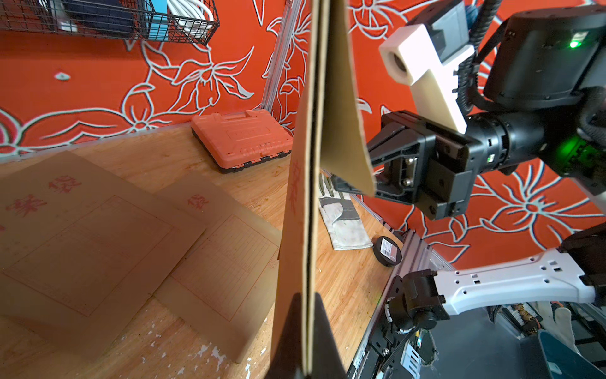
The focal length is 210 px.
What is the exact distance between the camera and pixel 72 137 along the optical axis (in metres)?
0.483

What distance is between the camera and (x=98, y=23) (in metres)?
0.312

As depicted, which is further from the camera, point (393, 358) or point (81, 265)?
point (393, 358)

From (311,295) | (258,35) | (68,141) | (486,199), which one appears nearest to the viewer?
(311,295)

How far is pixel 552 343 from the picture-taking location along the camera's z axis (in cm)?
56.3

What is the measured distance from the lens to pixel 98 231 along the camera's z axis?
15.09 inches

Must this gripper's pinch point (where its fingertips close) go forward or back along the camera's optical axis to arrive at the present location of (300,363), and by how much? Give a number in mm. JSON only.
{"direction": "back", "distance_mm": 34}

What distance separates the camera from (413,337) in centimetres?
48.5

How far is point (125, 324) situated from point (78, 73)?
0.463 meters

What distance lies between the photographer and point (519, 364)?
54.9 cm

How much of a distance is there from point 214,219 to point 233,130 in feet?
0.873

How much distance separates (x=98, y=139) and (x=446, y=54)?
0.715 metres

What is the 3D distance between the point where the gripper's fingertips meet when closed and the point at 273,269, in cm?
39.4

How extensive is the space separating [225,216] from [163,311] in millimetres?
202

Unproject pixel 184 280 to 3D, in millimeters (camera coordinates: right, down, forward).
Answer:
(-223, 165, 387)

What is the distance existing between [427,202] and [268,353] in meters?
0.359

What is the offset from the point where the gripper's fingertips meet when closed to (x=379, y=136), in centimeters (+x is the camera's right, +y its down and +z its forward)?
(6.9, -9.2, 10.6)

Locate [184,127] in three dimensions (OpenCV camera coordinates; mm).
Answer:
(-369, -159, 641)

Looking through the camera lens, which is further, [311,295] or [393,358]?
[393,358]

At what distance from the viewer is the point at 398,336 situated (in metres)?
0.465

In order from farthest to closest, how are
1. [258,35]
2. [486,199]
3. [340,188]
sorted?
[258,35], [486,199], [340,188]

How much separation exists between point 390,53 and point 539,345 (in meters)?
0.797

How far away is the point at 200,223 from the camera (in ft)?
1.517

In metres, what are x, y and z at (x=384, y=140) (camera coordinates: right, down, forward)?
(0.071, -0.037, 0.195)

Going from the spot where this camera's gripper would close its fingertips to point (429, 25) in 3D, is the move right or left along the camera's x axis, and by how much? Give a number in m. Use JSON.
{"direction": "right", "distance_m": 0.080}

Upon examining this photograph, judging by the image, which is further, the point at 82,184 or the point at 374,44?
the point at 374,44

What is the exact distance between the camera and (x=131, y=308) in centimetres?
33.4
